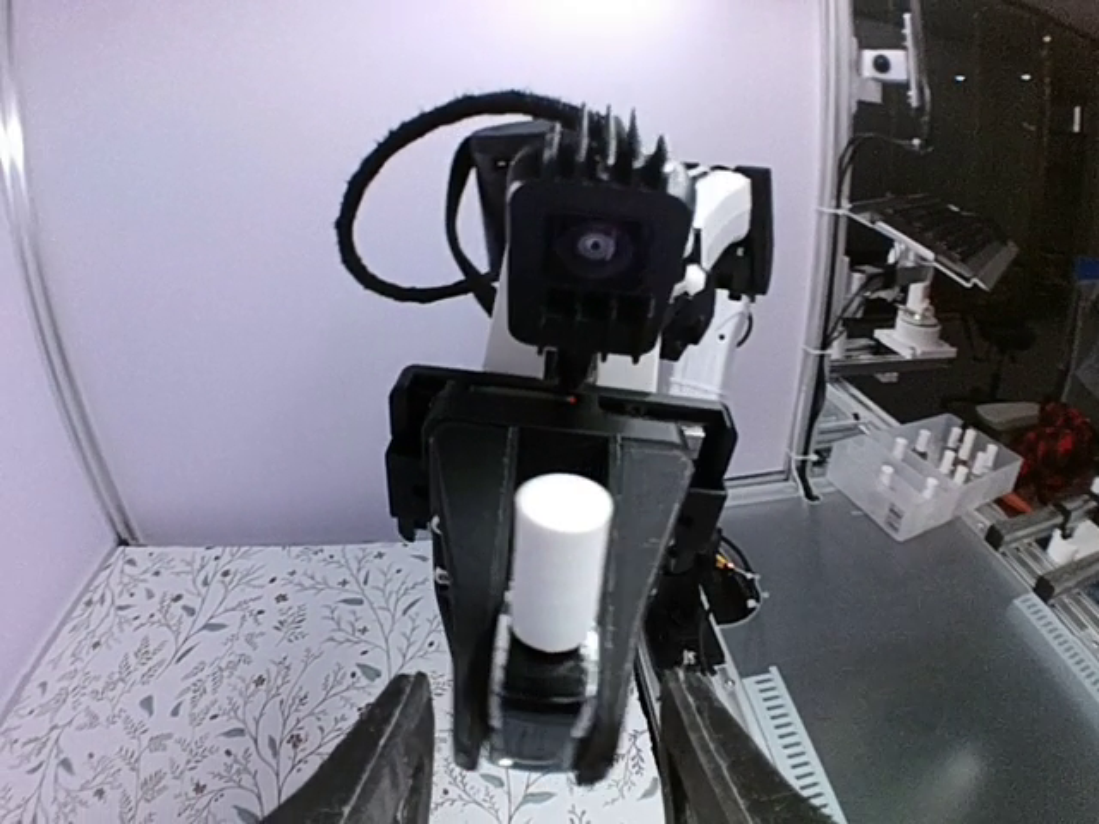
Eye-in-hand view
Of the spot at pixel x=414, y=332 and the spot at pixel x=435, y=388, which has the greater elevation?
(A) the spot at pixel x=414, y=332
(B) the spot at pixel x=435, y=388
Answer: (B) the spot at pixel x=435, y=388
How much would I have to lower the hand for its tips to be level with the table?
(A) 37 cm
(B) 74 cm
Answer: (A) 37 cm
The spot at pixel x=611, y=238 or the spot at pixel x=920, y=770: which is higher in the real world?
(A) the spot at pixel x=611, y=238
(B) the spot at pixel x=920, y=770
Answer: (A) the spot at pixel x=611, y=238
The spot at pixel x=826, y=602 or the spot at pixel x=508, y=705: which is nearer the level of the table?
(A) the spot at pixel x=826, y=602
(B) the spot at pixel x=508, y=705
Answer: (A) the spot at pixel x=826, y=602
